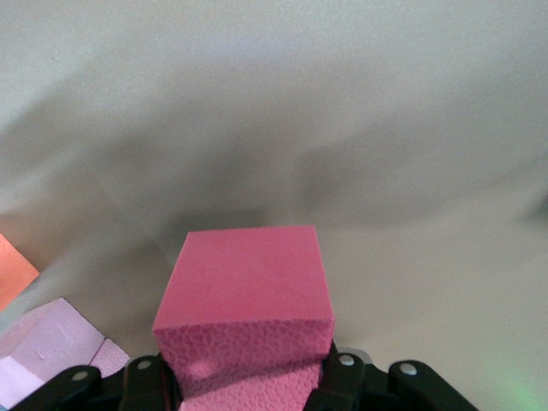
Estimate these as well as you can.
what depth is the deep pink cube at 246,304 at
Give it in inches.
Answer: 4.4 inches
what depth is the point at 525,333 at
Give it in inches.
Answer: 11.3 inches
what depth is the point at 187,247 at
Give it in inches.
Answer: 5.7 inches
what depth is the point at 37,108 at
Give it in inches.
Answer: 8.5 inches
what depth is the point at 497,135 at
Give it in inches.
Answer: 8.1 inches
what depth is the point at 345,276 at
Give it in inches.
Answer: 10.6 inches
